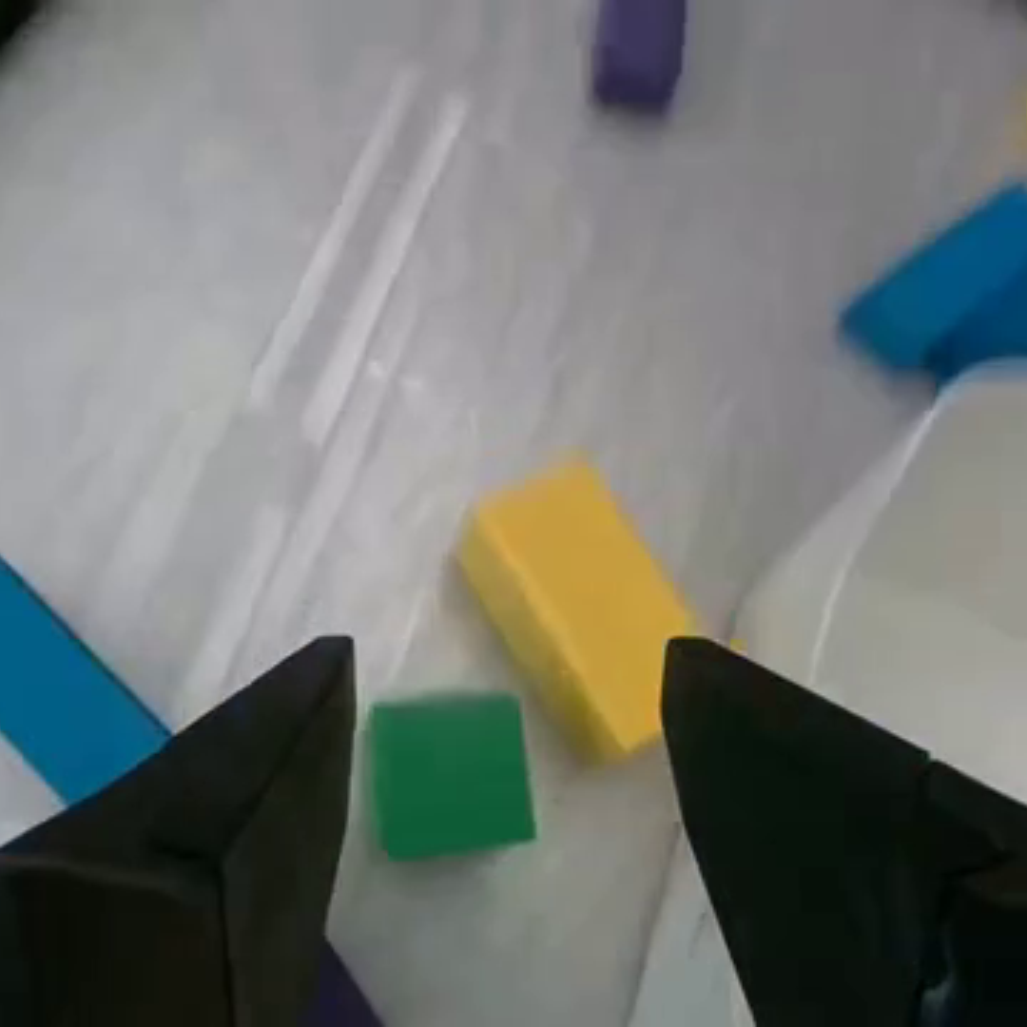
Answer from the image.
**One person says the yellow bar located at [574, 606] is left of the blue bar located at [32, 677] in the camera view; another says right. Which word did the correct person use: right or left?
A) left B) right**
B

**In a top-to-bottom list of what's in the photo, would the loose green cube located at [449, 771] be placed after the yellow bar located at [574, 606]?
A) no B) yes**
B

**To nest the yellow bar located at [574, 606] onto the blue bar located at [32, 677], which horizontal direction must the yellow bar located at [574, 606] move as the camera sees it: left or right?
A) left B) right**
A

